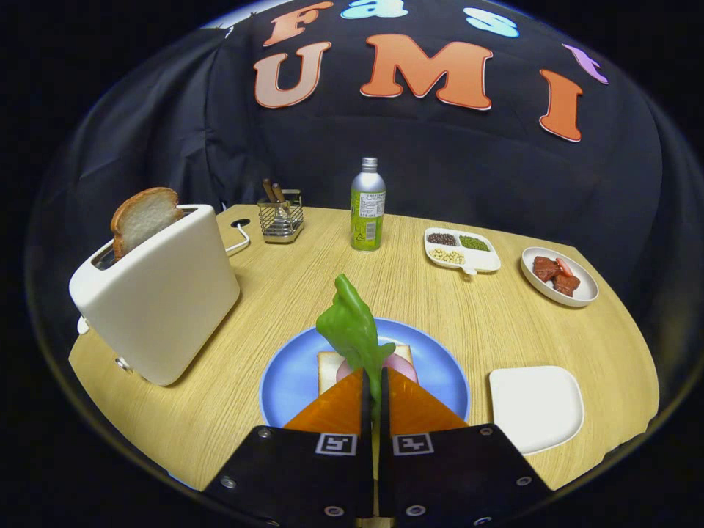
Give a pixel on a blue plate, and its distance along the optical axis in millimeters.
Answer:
(286, 381), 206 millimeters

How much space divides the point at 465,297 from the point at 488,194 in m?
0.43

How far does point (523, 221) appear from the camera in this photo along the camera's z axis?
23.20 inches

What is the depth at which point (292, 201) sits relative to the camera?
0.51 meters

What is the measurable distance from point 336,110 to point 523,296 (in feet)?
2.40

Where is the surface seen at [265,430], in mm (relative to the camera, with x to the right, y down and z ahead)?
(-34, 68, 63)

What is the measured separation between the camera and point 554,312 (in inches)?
11.91

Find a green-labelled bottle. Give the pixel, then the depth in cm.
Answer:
(367, 205), 41.0 cm

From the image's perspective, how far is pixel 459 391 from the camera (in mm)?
185

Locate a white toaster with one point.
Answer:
(158, 293)

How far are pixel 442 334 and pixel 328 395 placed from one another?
0.737ft

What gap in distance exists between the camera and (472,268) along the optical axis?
0.39 meters

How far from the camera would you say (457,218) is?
0.66 metres

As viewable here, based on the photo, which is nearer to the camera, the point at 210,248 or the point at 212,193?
the point at 210,248

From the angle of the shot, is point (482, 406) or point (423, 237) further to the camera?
point (423, 237)

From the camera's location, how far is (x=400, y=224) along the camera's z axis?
59.2 cm

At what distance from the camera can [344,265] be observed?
430 mm

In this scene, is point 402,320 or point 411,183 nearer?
point 402,320

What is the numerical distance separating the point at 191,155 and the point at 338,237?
0.75 m

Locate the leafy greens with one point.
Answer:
(350, 330)

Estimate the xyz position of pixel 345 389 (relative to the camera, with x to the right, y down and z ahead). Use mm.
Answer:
(-5, 76, 111)

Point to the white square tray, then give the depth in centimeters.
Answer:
(536, 407), 16.0 centimeters
